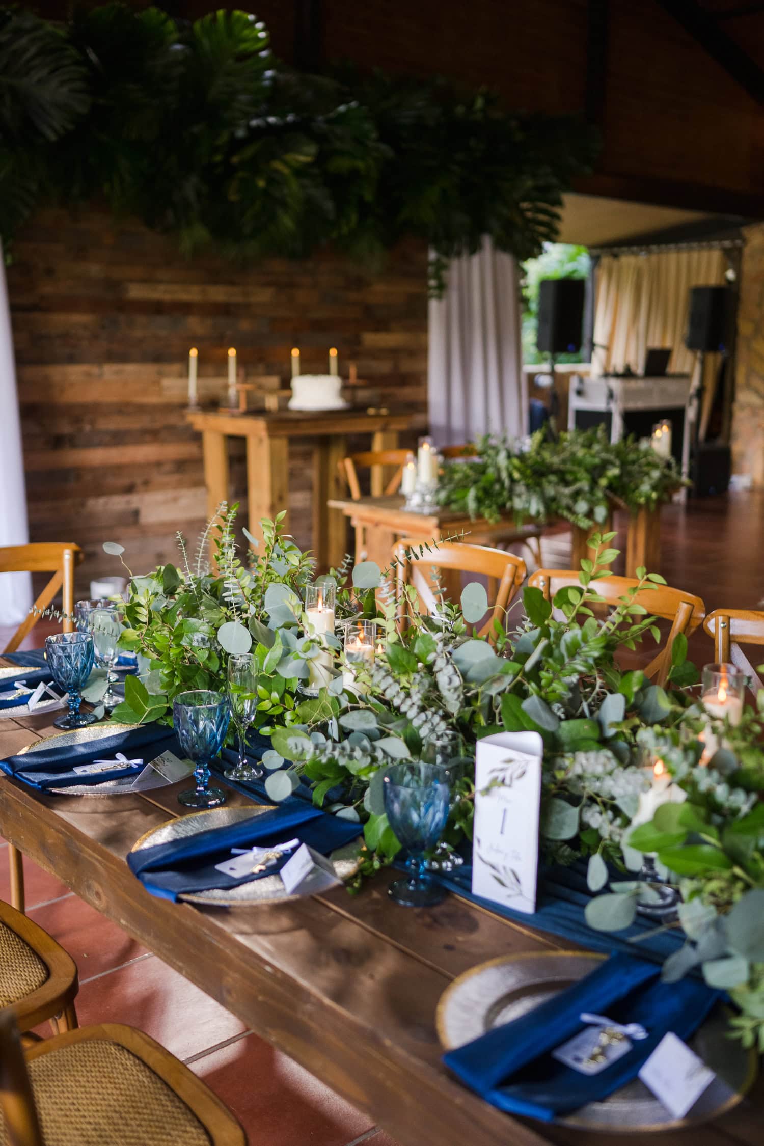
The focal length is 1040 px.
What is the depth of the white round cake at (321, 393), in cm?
581.2
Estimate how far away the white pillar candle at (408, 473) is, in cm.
414.8
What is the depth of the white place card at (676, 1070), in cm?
86.8
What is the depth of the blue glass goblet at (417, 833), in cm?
115.4
